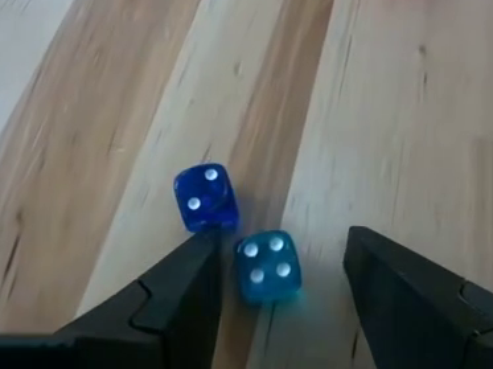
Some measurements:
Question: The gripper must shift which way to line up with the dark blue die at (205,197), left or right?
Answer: I'm going with left.

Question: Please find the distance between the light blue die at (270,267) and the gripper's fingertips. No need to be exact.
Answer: 2 centimeters from the fingertips.

